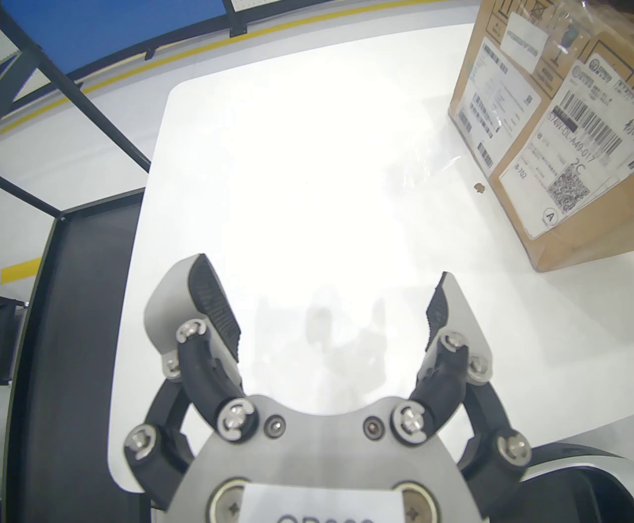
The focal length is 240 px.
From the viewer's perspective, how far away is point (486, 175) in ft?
0.85

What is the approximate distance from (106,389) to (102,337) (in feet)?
0.35

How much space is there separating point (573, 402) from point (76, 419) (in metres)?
0.69

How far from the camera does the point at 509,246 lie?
23.1 centimetres

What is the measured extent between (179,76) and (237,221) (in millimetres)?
1975

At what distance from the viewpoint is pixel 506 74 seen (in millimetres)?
194

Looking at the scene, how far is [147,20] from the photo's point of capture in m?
1.51

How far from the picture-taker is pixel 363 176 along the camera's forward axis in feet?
0.94

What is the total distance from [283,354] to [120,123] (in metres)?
2.02

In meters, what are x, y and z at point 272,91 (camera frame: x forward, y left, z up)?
(0.371, 0.083, 0.274)

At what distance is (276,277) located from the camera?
0.824 feet

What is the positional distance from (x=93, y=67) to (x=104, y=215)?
219.9 cm

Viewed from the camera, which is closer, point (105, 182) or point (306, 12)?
point (105, 182)

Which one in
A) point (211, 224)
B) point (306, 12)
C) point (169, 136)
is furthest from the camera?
point (306, 12)

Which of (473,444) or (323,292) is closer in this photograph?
(473,444)

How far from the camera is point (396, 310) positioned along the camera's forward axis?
223mm

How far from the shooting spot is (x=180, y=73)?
1558 millimetres

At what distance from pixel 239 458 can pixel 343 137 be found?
33.8cm

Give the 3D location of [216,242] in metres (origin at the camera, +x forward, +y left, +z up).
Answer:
(0.276, 0.127, 0.022)

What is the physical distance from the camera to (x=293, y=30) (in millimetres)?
1591

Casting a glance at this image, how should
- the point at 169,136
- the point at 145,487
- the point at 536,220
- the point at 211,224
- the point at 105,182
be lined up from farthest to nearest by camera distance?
the point at 105,182 → the point at 169,136 → the point at 211,224 → the point at 536,220 → the point at 145,487

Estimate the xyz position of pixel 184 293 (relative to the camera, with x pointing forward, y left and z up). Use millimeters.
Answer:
(85, 51, -12)

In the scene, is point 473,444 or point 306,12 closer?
point 473,444
